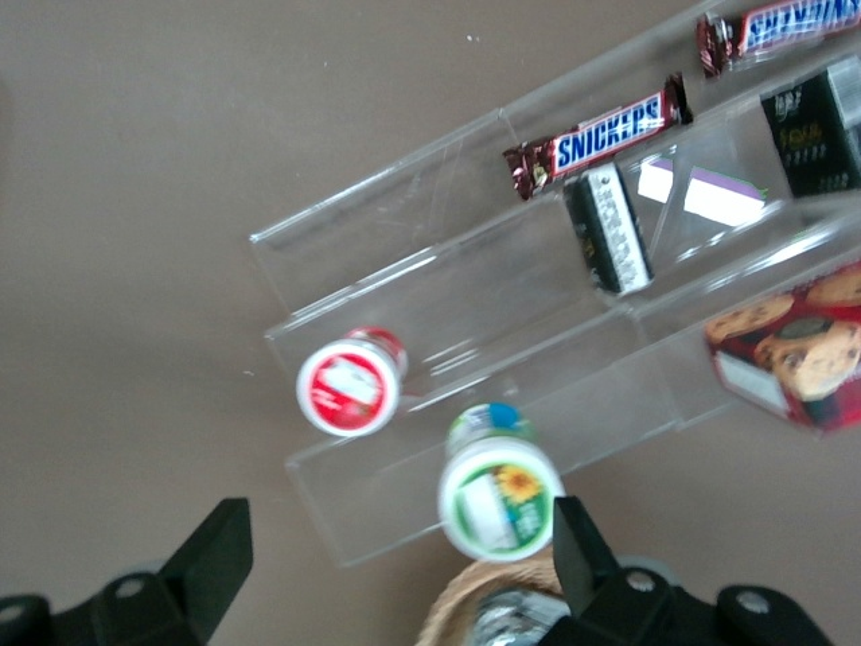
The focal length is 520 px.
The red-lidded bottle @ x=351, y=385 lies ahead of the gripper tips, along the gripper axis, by 5.4 in.
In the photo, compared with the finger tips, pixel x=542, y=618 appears lower.
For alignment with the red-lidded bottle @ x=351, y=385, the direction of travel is left.
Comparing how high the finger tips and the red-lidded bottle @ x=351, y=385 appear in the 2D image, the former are lower.
